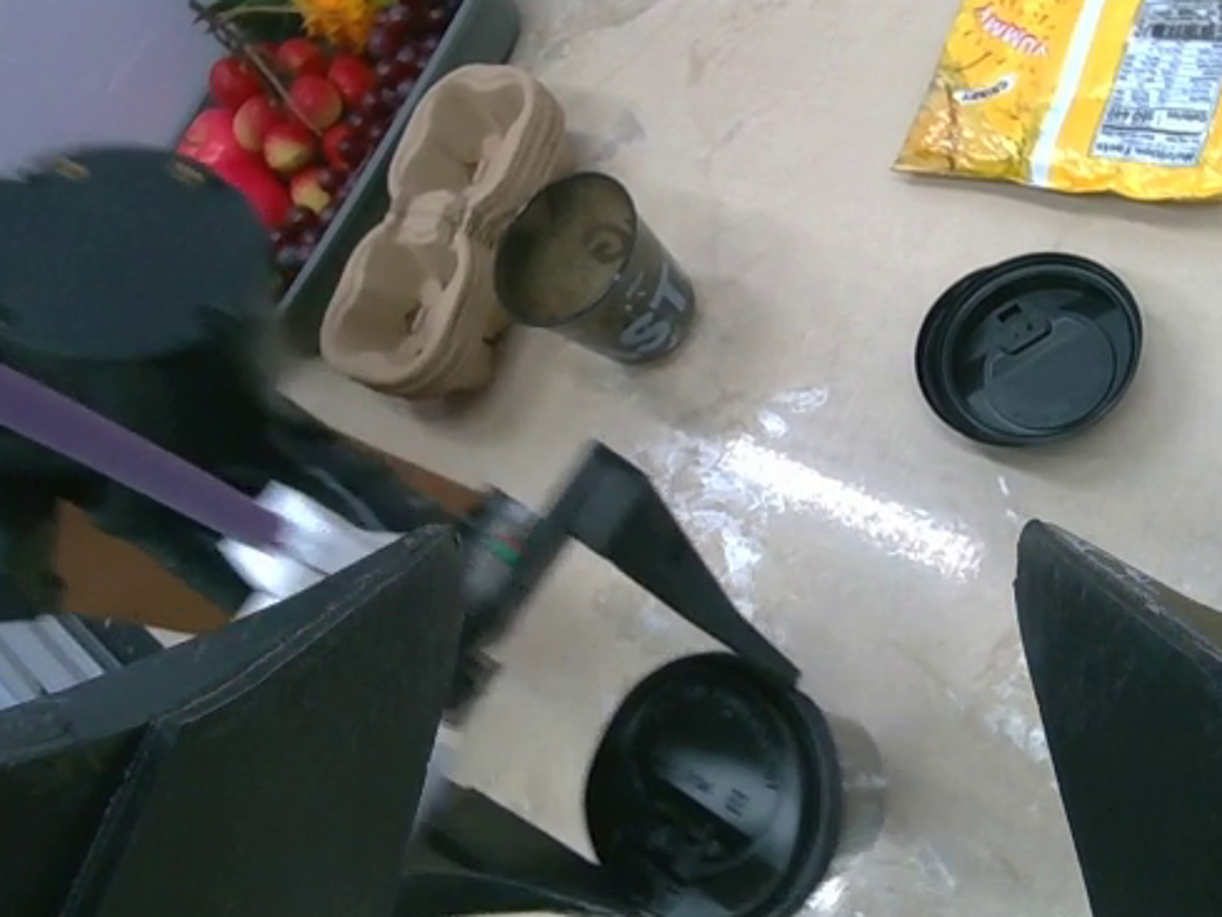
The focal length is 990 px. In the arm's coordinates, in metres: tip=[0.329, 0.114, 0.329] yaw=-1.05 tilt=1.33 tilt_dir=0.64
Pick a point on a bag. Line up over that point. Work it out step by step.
Bag: pixel (1120, 26)
Where the gripper would land: (1073, 753)
Error right in the picture ≈ 0.075 m
Error up in the picture ≈ 0.333 m
Picture right, in the arm's axes = (cos(yaw), sin(yaw)) = (cos(-1.05), sin(-1.05)) = (0.498, -0.867)
Picture up, in the arm's axes = (-sin(yaw), cos(yaw)) = (0.867, 0.498)
Move = error right × picture right + error up × picture up = 0.075 × (0.498, -0.867) + 0.333 × (0.867, 0.498) = (0.326, 0.101) m
Goal = tip + move = (0.329, 0.114) + (0.326, 0.101) = (0.655, 0.215) m
Length of the move = √(0.326² + 0.101²) = 0.341 m
Lined up to begin with (within 0.02 m)? 0.341 ≥ 0.02, so no
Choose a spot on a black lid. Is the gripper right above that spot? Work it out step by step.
Black lid: pixel (1028, 351)
Where the gripper would land: (1073, 753)
Error right in the picture ≈ 0.007 m, ignoring height (the point only appears left of the landing spot because of the viewpoint)
Error up in the picture ≈ 0.173 m
Picture right, in the arm's axes = (cos(yaw), sin(yaw)) = (cos(-1.05), sin(-1.05)) = (0.498, -0.867)
Picture up, in the arm's axes = (-sin(yaw), cos(yaw)) = (0.867, 0.498)
Move = error right × picture right + error up × picture up = 0.007 × (0.498, -0.867) + 0.173 × (0.867, 0.498) = (0.153, 0.080) m
Goal = tip + move = (0.329, 0.114) + (0.153, 0.080) = (0.482, 0.194) m
Length of the move = √(0.153² + 0.080²) = 0.173 m
Lined up (within 0.02 m)? 0.173 ≥ 0.02, so no
